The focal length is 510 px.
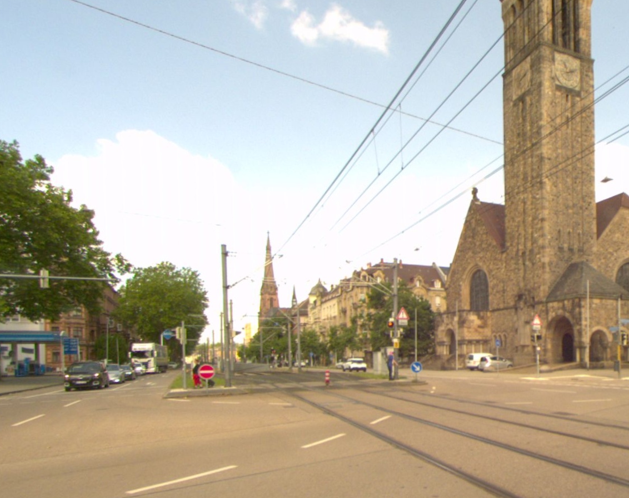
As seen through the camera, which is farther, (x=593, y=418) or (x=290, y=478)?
(x=593, y=418)

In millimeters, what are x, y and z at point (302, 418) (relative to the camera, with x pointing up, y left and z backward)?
(-4506, 299, -13940)

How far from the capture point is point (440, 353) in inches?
2392

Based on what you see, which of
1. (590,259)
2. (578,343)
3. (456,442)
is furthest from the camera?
(590,259)

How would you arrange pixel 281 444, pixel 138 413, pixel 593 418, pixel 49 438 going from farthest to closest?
pixel 138 413, pixel 49 438, pixel 593 418, pixel 281 444

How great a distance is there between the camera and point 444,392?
20.7 metres

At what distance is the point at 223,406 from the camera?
1900 centimetres

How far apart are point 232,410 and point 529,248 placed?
4132cm

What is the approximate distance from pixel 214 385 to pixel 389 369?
11.8 m

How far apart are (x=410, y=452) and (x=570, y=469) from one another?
2.80m

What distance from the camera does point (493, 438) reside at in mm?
8828

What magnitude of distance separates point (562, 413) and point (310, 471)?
9463 millimetres

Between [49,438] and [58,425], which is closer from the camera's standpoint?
[49,438]

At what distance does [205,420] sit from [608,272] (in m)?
49.9

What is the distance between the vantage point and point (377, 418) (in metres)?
13.0

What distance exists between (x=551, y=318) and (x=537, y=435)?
3969 centimetres

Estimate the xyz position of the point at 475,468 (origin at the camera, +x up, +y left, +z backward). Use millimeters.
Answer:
(-3271, -2392, -7028)

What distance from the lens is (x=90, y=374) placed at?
35.6 metres

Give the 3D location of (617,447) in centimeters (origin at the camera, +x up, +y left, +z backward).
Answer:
(-347, -544, -773)

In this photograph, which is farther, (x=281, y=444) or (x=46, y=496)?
(x=281, y=444)

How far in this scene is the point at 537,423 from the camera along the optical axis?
1137 centimetres

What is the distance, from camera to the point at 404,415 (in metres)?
13.2

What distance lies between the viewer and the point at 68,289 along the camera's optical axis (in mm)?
52753
